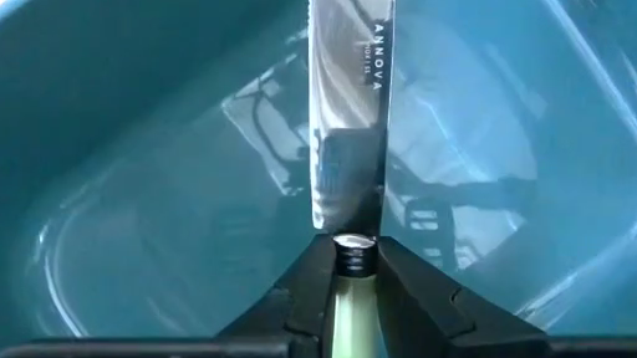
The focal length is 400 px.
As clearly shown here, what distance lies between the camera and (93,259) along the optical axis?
15.9cm

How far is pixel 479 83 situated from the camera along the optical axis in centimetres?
15.9

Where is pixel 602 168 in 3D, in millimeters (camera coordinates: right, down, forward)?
(112, -4, 157)

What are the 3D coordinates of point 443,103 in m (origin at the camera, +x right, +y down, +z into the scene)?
(0.049, -0.030, 0.158)

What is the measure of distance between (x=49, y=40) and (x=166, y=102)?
0.053 m

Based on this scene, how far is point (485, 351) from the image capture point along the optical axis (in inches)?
1.96

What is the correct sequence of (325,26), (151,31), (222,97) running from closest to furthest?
(325,26)
(151,31)
(222,97)

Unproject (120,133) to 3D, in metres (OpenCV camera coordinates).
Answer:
(-0.075, -0.017, 0.153)

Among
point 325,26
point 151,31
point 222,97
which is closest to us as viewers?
point 325,26

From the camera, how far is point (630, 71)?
6.09 inches

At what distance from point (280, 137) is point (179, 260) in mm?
63

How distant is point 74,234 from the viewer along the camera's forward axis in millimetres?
158

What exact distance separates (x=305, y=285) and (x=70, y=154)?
0.385ft

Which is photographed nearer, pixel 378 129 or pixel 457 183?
pixel 378 129

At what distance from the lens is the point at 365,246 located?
9.7cm

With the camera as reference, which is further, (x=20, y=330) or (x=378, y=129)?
(x=20, y=330)

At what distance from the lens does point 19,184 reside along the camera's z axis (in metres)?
0.140

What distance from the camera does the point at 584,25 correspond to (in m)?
0.157

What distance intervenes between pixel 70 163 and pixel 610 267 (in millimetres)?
210

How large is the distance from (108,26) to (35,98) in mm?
30

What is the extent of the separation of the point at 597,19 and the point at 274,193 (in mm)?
143

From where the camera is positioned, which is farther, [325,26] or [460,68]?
[460,68]

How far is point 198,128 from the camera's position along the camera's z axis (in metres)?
0.158
